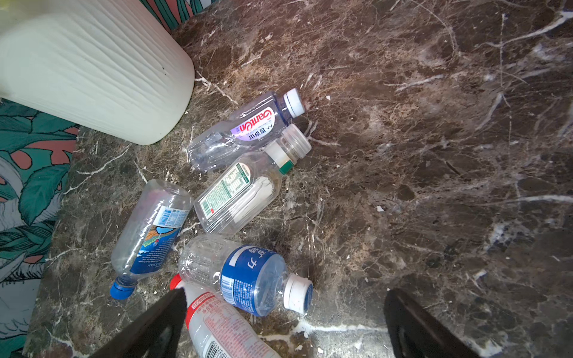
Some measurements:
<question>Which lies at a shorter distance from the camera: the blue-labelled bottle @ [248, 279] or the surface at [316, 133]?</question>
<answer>The blue-labelled bottle @ [248, 279]</answer>
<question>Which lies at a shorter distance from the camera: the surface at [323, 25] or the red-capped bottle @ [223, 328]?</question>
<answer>The red-capped bottle @ [223, 328]</answer>
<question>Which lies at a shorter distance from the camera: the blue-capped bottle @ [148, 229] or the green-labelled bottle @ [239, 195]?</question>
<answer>The green-labelled bottle</answer>
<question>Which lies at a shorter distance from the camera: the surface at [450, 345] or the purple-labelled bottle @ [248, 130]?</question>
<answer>The surface at [450, 345]</answer>
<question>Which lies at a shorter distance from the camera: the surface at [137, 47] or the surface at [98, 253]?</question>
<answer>The surface at [137, 47]</answer>
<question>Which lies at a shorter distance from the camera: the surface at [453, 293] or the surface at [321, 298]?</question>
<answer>The surface at [453, 293]</answer>
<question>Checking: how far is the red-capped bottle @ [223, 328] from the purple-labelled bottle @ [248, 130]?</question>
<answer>218 mm</answer>
